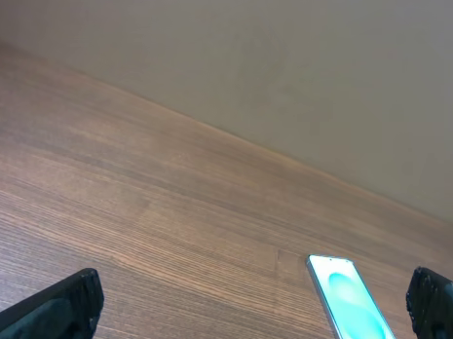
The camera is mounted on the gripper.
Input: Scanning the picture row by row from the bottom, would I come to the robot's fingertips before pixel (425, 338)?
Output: No.
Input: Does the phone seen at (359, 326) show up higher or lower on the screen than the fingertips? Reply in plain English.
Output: The phone seen at (359, 326) is lower in the shot.
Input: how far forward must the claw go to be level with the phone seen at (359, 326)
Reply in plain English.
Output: Looking down the gripper's axis, the fingertips are behind the phone seen at (359, 326) by 15.6 cm.
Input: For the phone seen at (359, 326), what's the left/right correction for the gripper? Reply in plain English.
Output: The left/right displacement of the phone seen at (359, 326) relative to the tool tip is 10.8 cm right.
